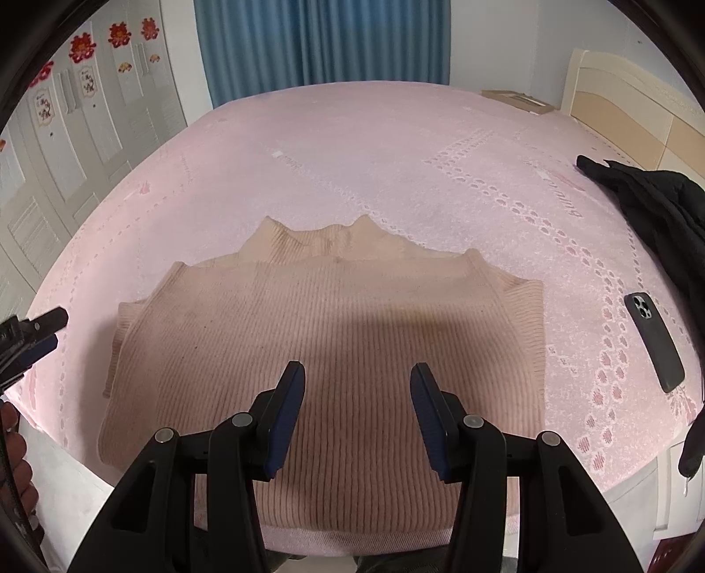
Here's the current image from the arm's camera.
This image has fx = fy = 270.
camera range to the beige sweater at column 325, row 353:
7.1 inches.
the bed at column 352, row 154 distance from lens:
17.5 inches.
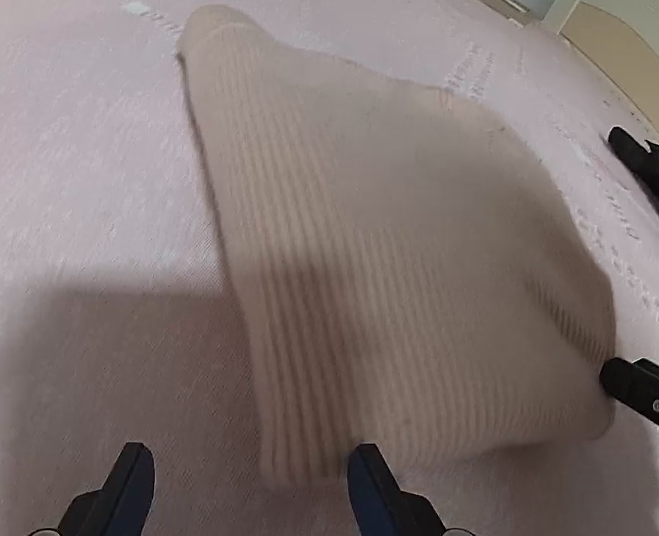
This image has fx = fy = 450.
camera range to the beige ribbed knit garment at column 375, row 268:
6.1 inches.
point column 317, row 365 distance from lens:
5.2 inches.
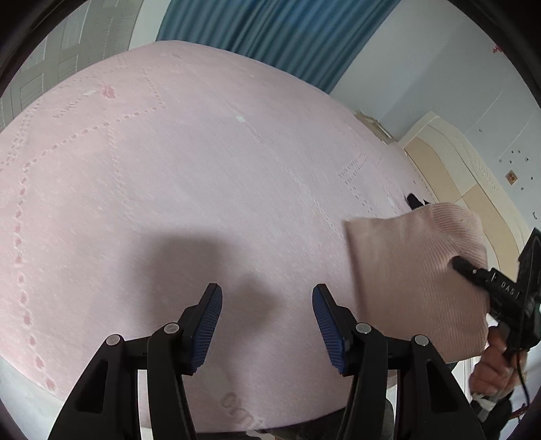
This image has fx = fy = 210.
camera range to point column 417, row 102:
55.1 inches.
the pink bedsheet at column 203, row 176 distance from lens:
12.0 inches.
